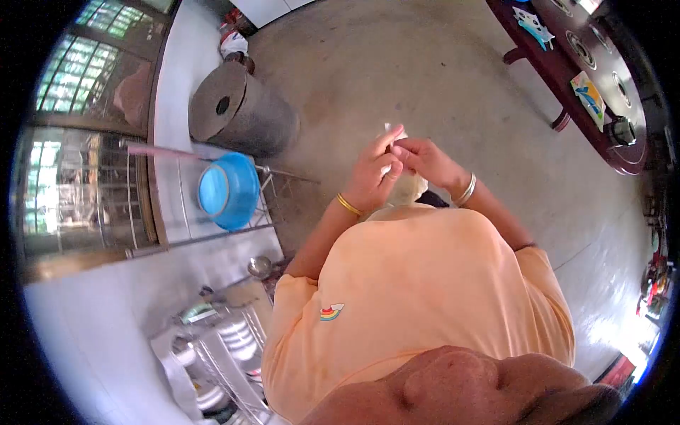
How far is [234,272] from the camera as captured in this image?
3.496ft

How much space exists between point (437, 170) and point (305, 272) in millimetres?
284

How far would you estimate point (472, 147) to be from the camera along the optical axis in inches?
48.58

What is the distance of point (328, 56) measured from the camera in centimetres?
142.5

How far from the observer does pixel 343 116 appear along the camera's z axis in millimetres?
1435

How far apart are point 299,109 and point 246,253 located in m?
1.108

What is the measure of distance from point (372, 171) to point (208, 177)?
2.801 feet

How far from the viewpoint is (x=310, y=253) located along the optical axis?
14.94 inches

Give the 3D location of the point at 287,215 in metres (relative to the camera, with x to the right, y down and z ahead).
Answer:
(-0.445, 0.014, 1.544)

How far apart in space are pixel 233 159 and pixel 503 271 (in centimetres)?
101.7

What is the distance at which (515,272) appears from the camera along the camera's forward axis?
190mm

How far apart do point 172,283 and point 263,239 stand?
0.848 m

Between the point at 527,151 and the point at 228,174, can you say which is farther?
the point at 527,151

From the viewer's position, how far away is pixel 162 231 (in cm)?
66.4

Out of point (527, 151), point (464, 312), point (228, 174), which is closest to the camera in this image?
point (464, 312)

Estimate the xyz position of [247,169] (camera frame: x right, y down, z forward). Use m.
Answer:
(-0.443, -0.197, 0.872)

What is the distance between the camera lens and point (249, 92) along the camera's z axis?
2.836ft

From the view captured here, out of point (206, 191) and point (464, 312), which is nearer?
point (464, 312)

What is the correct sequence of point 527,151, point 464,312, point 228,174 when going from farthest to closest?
point 527,151 → point 228,174 → point 464,312

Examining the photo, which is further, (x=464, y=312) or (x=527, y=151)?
(x=527, y=151)

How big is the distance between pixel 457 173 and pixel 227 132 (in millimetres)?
1001

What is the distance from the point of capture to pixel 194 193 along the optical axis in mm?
886

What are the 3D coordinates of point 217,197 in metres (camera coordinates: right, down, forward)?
(-0.577, -0.072, 0.828)
